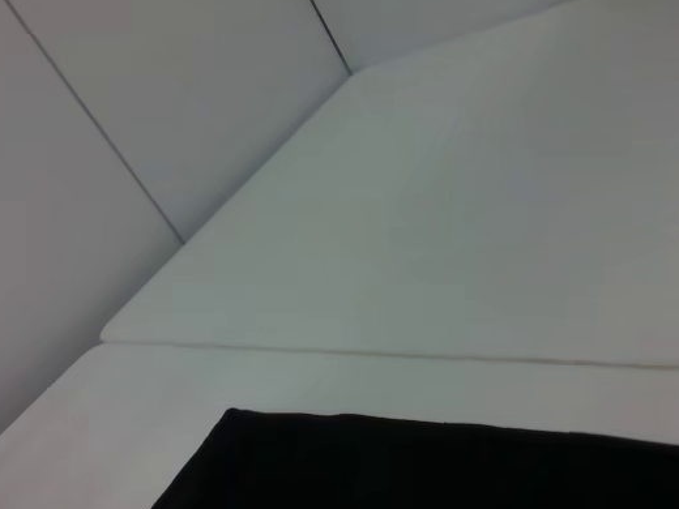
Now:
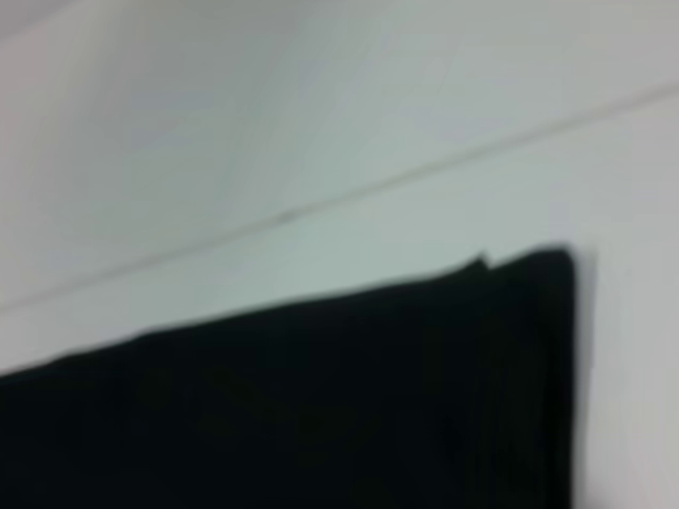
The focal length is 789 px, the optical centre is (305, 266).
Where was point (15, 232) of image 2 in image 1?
[405, 250]
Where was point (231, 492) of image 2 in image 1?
out of view
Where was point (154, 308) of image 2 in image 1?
[592, 404]
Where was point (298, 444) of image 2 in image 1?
out of view
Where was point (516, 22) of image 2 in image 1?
out of view
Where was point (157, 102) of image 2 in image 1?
[590, 137]
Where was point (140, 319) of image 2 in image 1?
[571, 410]
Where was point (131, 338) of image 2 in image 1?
[561, 434]
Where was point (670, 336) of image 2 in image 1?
out of view
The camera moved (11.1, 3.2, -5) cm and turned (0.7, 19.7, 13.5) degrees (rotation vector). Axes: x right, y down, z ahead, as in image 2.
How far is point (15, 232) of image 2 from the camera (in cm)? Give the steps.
Same point in image 1: (405, 250)
Lens distortion: small
Without the rotation = (405, 250) rotated by (-0.7, -19.7, -13.5) degrees = (127, 269)
Disparity in x = 127 - 15 = 112 px
Pixels from centre = 127 - 305 = -178 px
Depth = (focal length × move right - pixels from centre × move ahead) / disparity = (789 × 11.1 - (-178) × (-5)) / 112 = (8757.9 - 890) / 112 = 7867.9 / 112 = 70.2 cm
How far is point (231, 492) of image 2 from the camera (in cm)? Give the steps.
Same point in image 1: out of view, so can't triangulate
Estimated depth ≈ 35.4 cm
